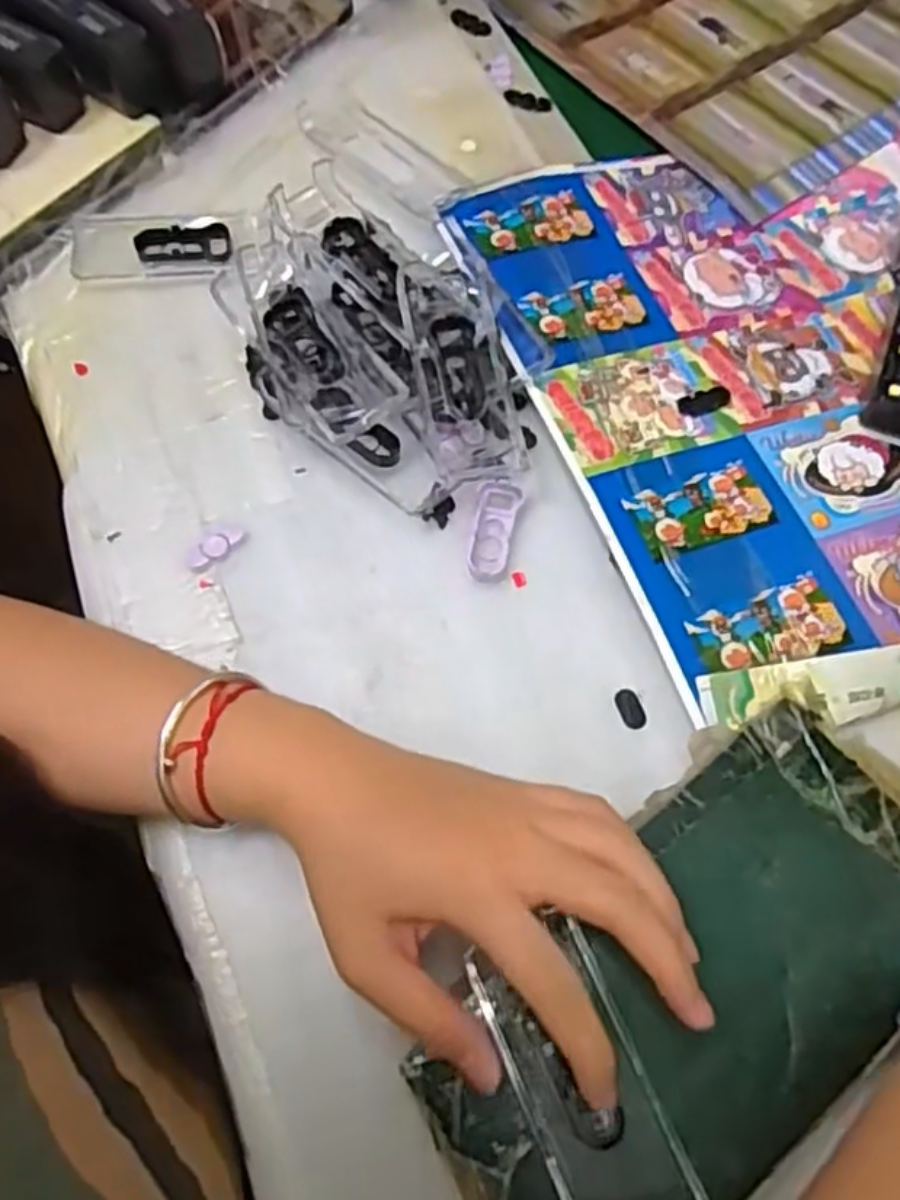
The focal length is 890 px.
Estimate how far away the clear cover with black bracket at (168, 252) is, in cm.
46.7
